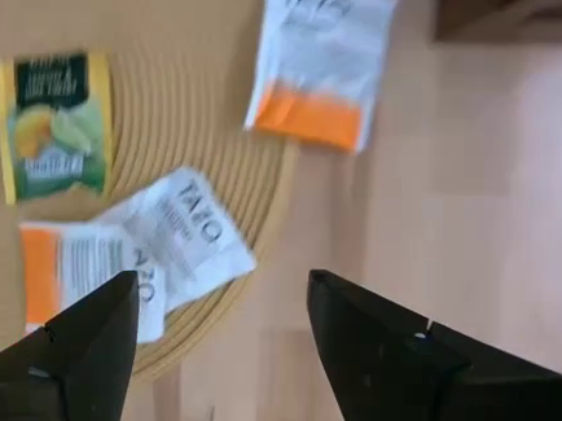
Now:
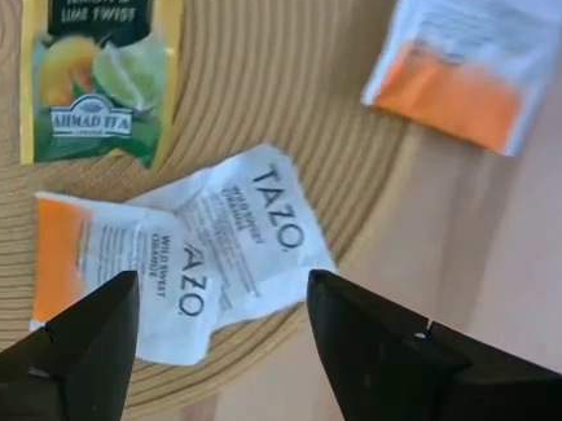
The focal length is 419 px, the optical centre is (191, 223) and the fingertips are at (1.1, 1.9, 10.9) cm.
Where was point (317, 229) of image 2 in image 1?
[233, 224]
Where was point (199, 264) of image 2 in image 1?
[146, 261]
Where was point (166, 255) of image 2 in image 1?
[121, 257]
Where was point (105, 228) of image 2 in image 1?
[73, 243]
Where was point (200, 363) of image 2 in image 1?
[160, 340]
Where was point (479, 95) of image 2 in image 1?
[330, 111]
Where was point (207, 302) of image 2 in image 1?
[157, 289]
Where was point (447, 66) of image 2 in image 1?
[302, 94]
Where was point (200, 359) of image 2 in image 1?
[159, 337]
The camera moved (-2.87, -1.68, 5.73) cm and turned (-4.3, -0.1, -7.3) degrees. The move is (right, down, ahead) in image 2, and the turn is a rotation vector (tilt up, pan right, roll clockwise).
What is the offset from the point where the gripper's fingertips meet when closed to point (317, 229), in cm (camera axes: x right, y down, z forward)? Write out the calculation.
In image 1: (233, 224)
Lens distortion: small
Without the rotation = (233, 224) rotated by (4.3, 0.1, 7.3) degrees = (235, 198)
Parallax in x = 235 - 317 = -82 px
Pixels from centre = 235 - 191 = 44 px
Depth = (focal length × move right - pixels from centre × move ahead) / parallax = (419 × (-2.87) - 44 × 5.73) / (-82) = (-1202.53 - 252.12) / (-82) = -1454.65 / (-82) = 17.7 cm
Right of the camera = (x - centre x) × depth / focal length = (317 - 191) × 17.7 / 419 = 5.3 cm
Down from the camera = (y - centre y) × depth / focal length = (229 - 223) × 17.7 / 419 = 0.3 cm
Offset = (right, down, depth) - fingertips = (5.3, 0.3, 17.7) - (1.1, 1.9, 10.9) = (4.2, -1.6, 6.8) cm
Between the fingers? no
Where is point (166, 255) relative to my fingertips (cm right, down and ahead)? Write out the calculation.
In image 1: (121, 257)
Lens distortion: small
Without the rotation = (121, 257) rotated by (4.3, 0.1, 7.3) degrees = (120, 216)
Parallax in x = 120 - 166 = -46 px
Pixels from centre = 120 - 191 = -71 px
Depth = (focal length × move right - pixels from centre × move ahead) / parallax = (419 × (-2.87) - (-71) × 5.73) / (-46) = (-1202.53 - (-406.83)) / (-46) = -795.7 / (-46) = 17.3 cm
Right of the camera = (x - centre x) × depth / focal length = (166 - 191) × 17.3 / 419 = -1.0 cm
Down from the camera = (y - centre y) × depth / focal length = (255 - 223) × 17.3 / 419 = 1.3 cm
Offset = (right, down, depth) - fingertips = (-1.0, 1.3, 17.3) - (1.1, 1.9, 10.9) = (-2.1, -0.6, 6.4) cm
Between the fingers? no
